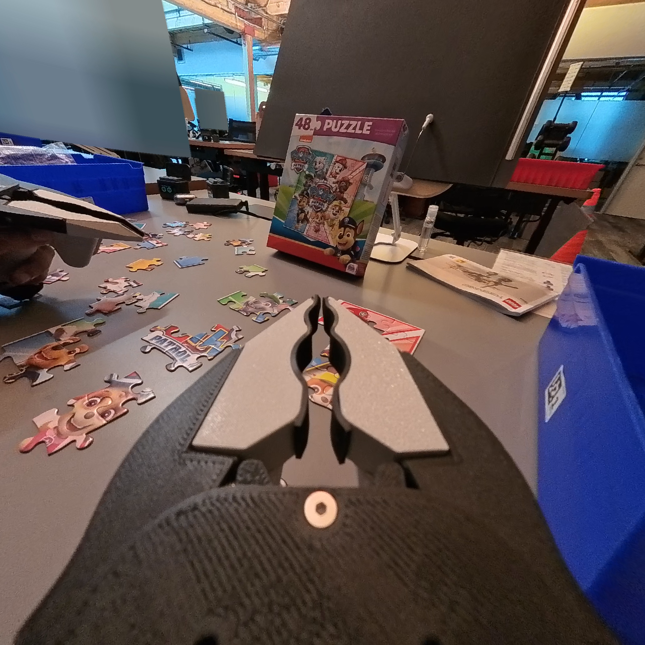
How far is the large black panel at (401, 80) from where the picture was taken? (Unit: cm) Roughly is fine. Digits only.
41
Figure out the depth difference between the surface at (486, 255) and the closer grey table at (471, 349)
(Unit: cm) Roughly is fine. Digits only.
29
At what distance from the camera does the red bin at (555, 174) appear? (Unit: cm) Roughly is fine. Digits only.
130
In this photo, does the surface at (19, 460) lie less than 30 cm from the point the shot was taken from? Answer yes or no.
Yes.
